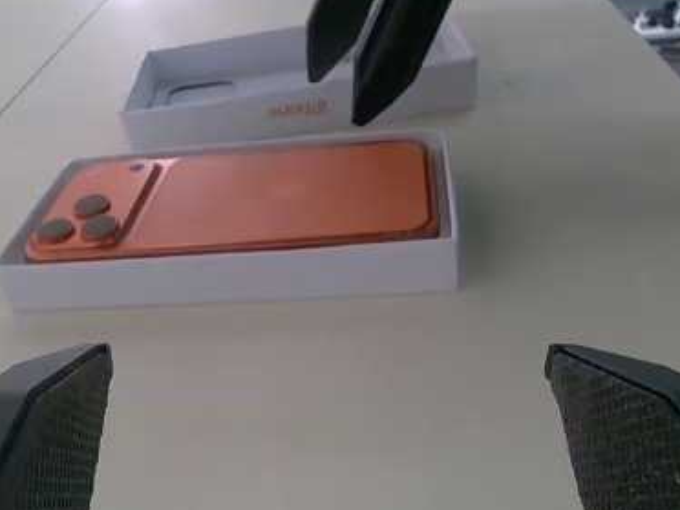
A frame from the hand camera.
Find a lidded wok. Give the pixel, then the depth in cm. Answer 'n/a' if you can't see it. n/a
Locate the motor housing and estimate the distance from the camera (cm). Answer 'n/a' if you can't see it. n/a
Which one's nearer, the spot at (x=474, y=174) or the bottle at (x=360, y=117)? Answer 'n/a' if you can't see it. n/a
